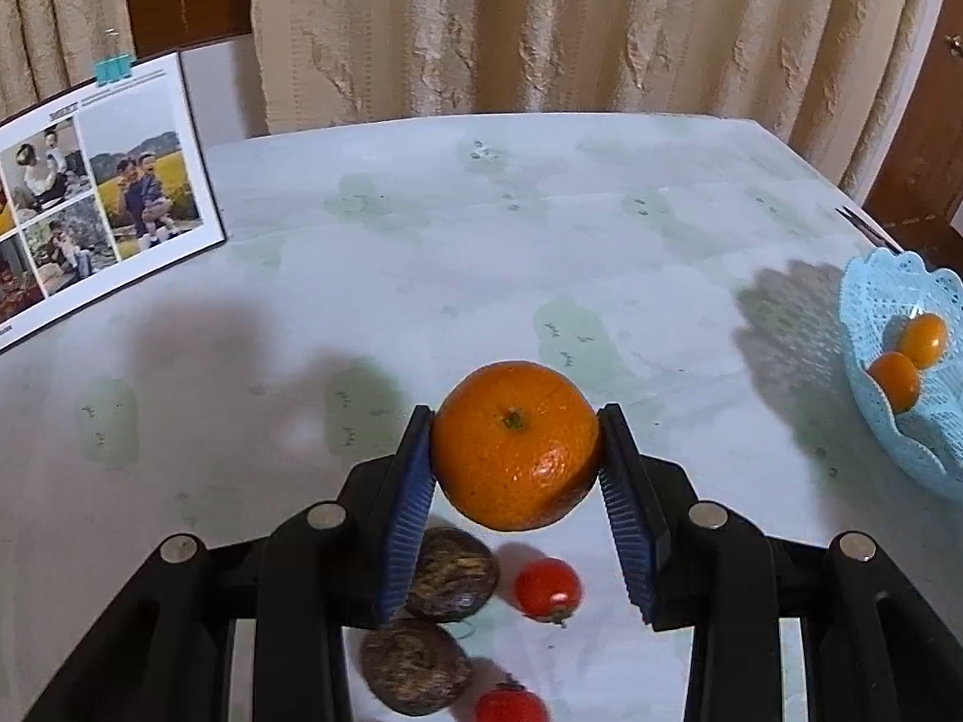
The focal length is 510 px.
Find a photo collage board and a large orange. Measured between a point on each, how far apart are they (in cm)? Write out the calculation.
Photo collage board: pixel (87, 191), depth ≈ 24.1 cm
Large orange: pixel (515, 435), depth ≈ 10.0 cm
Gap in the image plane ≈ 29.6 cm
Depth gap = 24.1 - 10.0 = 14.1 cm
Straight-line distance = sqrt(gap in the image plane^2 + depth gap^2) = sqrt(29.6^2 + 14.1^2) = 32.8 cm
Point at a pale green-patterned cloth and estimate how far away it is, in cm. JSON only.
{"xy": [667, 259], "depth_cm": 35.2}
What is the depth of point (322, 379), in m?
0.252
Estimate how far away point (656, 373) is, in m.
0.276
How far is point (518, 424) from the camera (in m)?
0.101
